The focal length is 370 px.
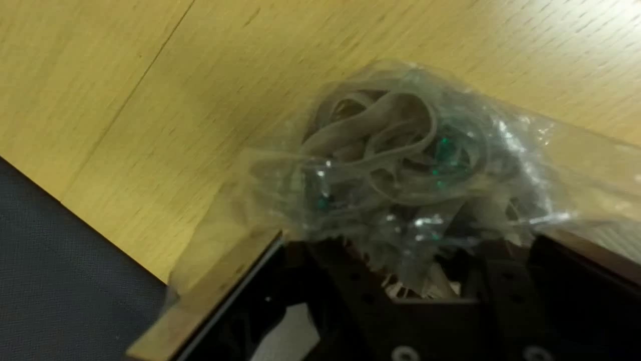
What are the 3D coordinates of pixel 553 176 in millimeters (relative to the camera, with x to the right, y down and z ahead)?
(173, -3, 273)

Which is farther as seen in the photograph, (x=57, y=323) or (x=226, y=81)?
(x=57, y=323)

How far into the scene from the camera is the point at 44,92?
1.067ft

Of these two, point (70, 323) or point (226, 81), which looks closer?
point (226, 81)

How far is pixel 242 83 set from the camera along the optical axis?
0.293 metres

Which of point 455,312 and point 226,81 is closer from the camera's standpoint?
point 455,312

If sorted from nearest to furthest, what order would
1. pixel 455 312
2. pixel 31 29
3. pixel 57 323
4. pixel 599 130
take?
1. pixel 455 312
2. pixel 599 130
3. pixel 31 29
4. pixel 57 323

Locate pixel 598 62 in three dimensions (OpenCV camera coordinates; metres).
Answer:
(0.186, -0.079, 0.245)

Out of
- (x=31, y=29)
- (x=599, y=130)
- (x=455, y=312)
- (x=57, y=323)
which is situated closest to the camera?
(x=455, y=312)

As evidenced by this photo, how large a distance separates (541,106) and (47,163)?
1.429 ft

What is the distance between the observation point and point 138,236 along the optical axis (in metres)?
0.379

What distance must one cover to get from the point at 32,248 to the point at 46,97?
0.155 metres

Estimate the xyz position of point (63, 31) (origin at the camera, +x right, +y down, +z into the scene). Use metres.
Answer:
(-0.208, -0.121, 0.298)

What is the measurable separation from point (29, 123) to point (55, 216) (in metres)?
0.099

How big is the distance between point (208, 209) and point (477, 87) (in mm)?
254

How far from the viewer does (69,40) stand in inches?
11.85

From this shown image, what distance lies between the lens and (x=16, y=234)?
36.6 cm

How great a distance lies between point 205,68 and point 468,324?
0.270 m

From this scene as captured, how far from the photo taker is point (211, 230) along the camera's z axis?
351mm

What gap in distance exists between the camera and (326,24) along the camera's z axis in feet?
0.864

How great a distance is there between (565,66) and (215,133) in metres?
0.267

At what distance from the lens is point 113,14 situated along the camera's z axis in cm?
28.6

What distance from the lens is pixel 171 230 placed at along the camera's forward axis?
368 mm
